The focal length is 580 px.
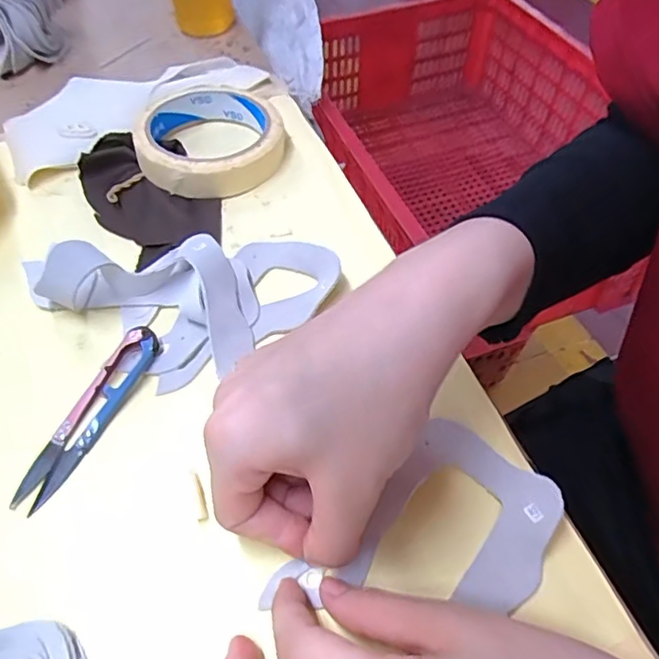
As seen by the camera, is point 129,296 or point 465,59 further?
point 465,59

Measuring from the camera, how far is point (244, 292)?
319mm

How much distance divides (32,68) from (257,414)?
0.429 m

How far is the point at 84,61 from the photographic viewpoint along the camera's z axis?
0.486 m

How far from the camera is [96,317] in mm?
316

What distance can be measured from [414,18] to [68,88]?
755 millimetres

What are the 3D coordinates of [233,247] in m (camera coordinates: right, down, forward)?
(-0.059, -0.050, 0.354)

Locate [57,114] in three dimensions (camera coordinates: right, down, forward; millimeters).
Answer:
(-203, -160, 432)

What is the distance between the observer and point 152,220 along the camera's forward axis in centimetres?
36.3

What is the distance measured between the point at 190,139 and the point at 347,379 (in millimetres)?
284

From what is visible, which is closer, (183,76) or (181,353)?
(181,353)

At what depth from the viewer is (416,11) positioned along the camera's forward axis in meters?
1.007

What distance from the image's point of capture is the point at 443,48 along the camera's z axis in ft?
3.556

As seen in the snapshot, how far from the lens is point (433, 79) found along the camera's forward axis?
1.121 metres

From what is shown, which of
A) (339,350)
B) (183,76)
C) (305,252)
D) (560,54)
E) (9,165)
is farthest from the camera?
(560,54)

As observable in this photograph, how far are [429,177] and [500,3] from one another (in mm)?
305

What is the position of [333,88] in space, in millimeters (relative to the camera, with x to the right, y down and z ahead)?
(6, -429, 1055)

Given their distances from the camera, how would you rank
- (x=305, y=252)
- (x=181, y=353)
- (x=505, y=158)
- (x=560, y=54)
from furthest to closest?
(x=505, y=158), (x=560, y=54), (x=305, y=252), (x=181, y=353)

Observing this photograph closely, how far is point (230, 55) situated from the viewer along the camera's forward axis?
0.485 metres

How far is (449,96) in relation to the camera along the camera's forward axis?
3.765 ft

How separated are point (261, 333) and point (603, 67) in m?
0.235

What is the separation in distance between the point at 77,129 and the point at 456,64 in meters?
0.892
